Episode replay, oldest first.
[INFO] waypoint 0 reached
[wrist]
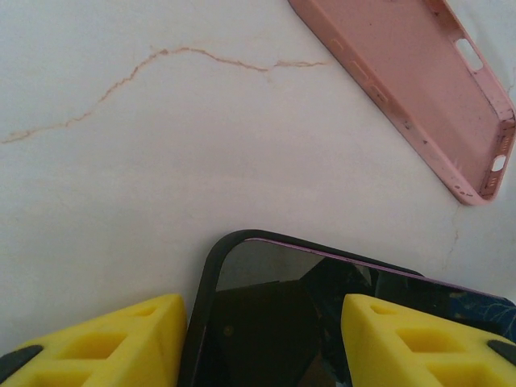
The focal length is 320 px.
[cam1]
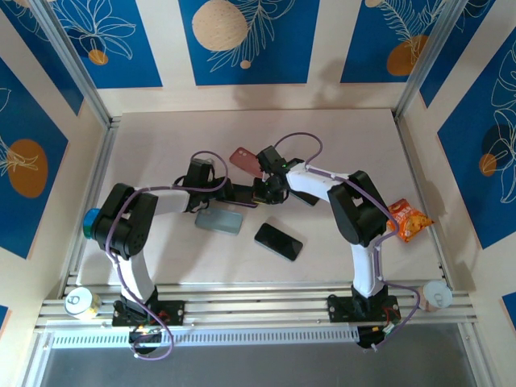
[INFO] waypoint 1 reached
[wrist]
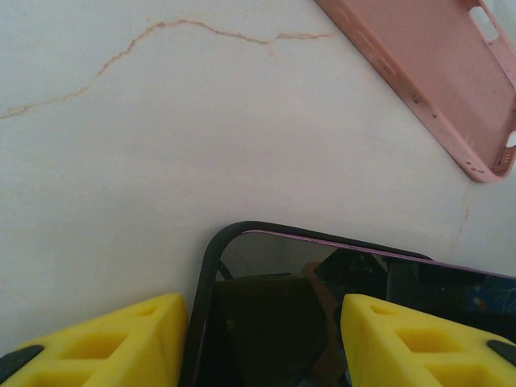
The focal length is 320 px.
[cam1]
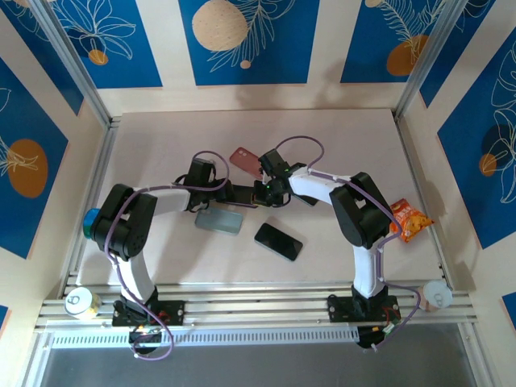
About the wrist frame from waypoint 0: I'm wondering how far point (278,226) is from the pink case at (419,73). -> 11.4 centimetres
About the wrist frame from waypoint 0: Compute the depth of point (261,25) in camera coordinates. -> 12.3 centimetres
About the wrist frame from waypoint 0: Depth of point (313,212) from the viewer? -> 12.2 centimetres
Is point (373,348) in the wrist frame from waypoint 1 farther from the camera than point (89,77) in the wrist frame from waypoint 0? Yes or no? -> no
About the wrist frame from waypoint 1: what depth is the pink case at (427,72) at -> 15.1 centimetres
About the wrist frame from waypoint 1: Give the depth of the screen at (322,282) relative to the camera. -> 10.2 centimetres
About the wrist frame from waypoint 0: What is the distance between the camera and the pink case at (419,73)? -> 16.0 centimetres
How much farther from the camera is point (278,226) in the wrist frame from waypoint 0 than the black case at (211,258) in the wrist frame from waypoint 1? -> 2.4 centimetres
